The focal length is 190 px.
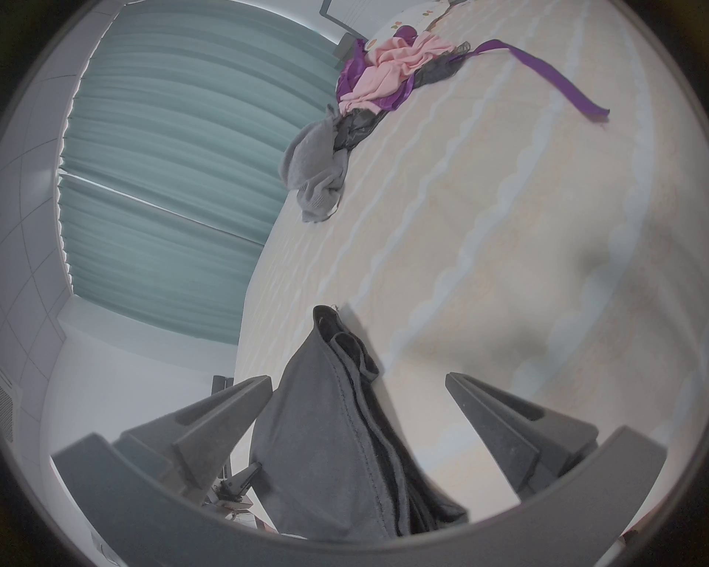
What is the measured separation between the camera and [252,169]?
120.3cm

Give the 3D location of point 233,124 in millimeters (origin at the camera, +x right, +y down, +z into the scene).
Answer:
(-841, -1112, 951)

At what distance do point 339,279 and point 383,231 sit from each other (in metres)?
0.084

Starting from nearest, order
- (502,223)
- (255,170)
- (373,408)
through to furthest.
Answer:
1. (502,223)
2. (373,408)
3. (255,170)

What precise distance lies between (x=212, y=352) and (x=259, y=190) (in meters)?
2.088

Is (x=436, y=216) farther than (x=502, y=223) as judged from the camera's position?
Yes

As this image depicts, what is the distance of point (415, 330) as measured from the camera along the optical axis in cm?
13.3

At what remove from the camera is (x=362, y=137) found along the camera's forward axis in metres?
0.338

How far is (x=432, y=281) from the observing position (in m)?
0.133

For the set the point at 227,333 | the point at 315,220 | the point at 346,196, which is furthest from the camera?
the point at 227,333

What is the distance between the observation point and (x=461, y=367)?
0.321 feet

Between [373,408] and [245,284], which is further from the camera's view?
[245,284]

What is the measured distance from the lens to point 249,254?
5.382 ft

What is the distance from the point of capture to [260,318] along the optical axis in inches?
24.10

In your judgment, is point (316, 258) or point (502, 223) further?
point (316, 258)

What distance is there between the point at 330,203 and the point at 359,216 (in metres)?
0.098

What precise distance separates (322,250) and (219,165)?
1475mm

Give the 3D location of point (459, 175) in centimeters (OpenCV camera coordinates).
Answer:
(8.7, -8.9, 13.3)

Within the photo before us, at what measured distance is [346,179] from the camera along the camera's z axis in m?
0.337

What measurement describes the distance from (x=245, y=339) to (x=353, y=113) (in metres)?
0.948

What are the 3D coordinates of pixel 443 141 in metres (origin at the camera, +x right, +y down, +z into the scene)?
(0.090, -0.144, 0.156)

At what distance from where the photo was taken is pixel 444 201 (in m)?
0.141

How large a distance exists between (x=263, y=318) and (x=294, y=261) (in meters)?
0.250
